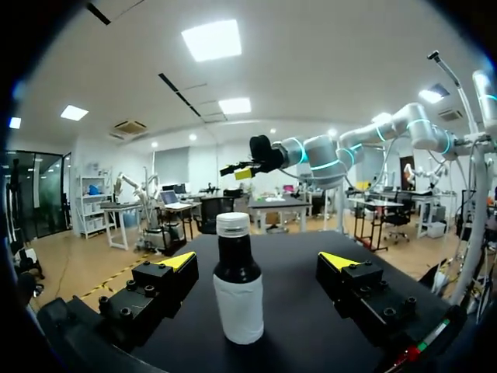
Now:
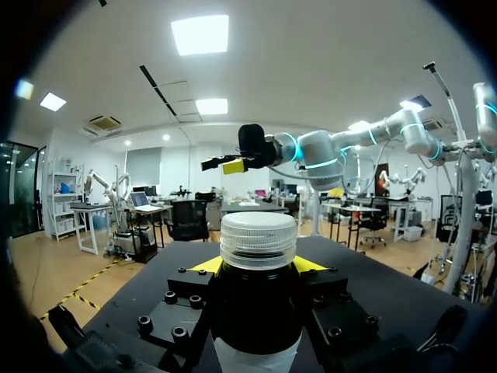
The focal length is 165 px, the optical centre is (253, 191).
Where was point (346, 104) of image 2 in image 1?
[366, 97]
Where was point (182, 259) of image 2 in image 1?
[206, 249]
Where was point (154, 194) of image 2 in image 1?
[184, 192]
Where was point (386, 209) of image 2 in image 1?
[411, 204]
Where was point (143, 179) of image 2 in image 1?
[172, 178]
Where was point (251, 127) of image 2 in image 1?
[258, 139]
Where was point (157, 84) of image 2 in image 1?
[178, 89]
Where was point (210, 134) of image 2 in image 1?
[235, 132]
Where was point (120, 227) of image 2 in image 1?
[151, 224]
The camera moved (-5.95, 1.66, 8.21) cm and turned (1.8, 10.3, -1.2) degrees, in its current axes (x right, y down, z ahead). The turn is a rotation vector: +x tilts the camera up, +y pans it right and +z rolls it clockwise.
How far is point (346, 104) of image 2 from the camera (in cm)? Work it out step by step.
Match in image 1: (366, 97)
Lens distortion: too large to triangulate
Depth: about 225.1 cm
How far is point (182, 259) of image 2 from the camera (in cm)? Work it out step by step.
Match in image 1: (206, 249)
Lens distortion: too large to triangulate
Depth: about 45.7 cm
